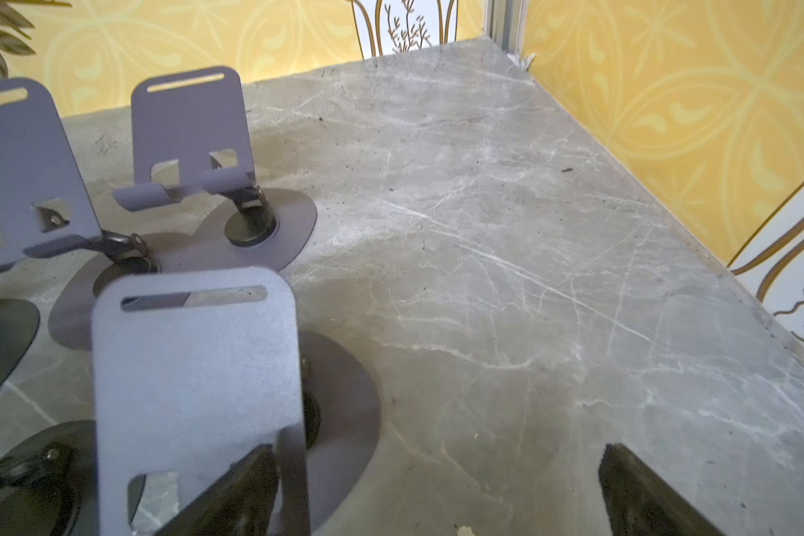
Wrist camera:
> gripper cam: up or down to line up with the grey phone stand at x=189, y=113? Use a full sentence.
In the camera picture, the jaws need to travel toward the grey phone stand at x=189, y=113 by going up.
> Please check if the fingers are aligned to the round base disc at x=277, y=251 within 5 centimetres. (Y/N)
N
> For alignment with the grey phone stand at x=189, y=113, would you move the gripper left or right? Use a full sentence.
Compared with the jaws, the grey phone stand at x=189, y=113 is off to the left.
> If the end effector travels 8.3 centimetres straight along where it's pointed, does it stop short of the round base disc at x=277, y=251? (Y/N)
Y
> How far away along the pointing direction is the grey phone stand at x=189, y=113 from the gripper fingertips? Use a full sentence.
For the fingertips to be even with the grey phone stand at x=189, y=113, the arm must advance 13.0 centimetres.
